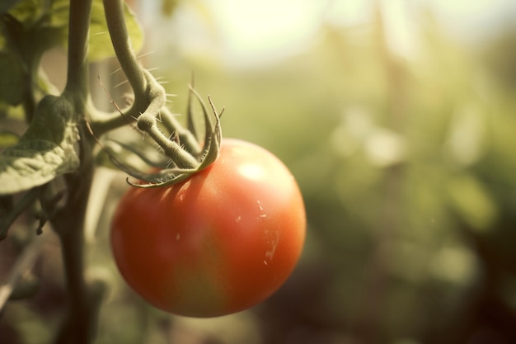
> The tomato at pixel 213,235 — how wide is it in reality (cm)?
Approximately 7.0 centimeters
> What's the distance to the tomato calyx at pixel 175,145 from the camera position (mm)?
Approximately 248 millimeters
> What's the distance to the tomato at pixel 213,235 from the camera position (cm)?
Approximately 25.6 centimeters
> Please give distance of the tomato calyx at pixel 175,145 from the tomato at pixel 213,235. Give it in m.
Approximately 0.035 meters
